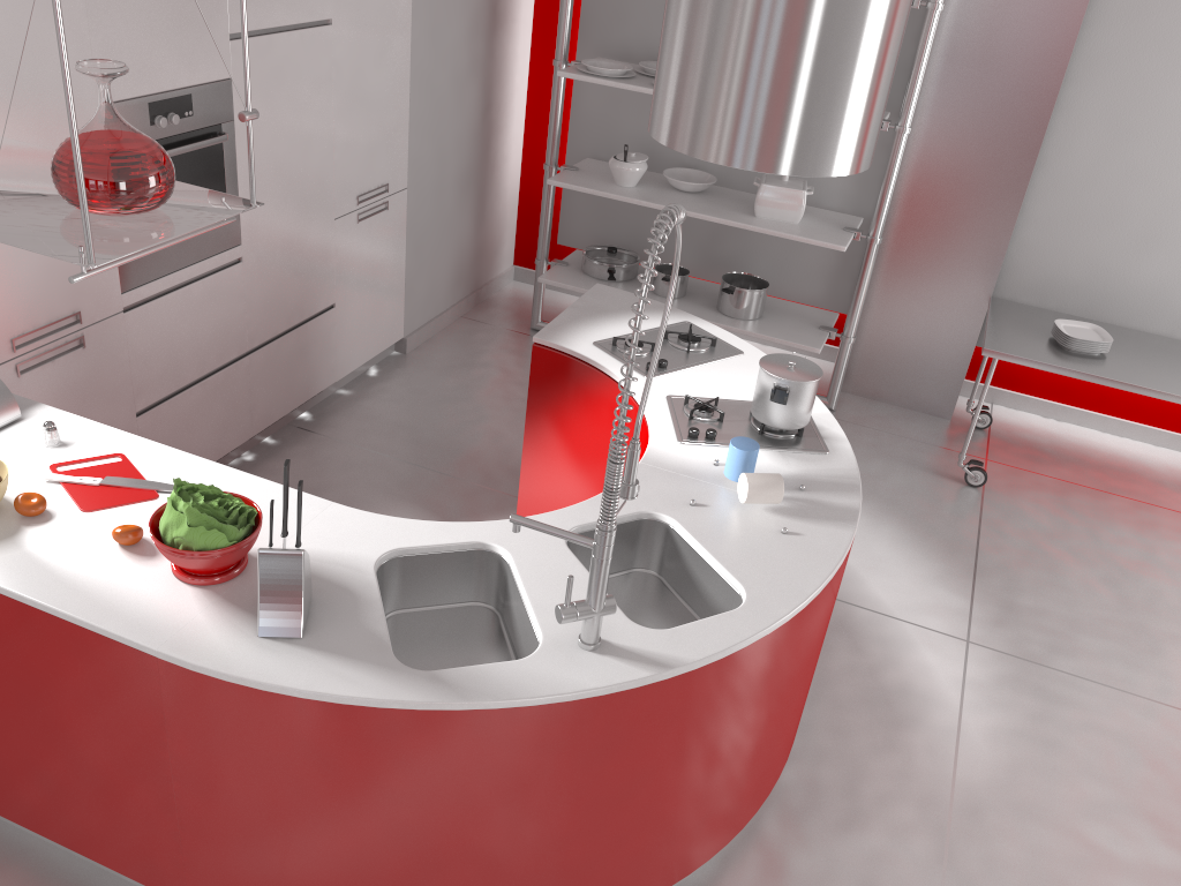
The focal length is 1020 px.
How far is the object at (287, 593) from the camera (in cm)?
208.1
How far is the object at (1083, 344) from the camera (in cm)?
453.6
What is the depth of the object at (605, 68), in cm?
481.0
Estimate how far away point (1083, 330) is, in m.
4.501
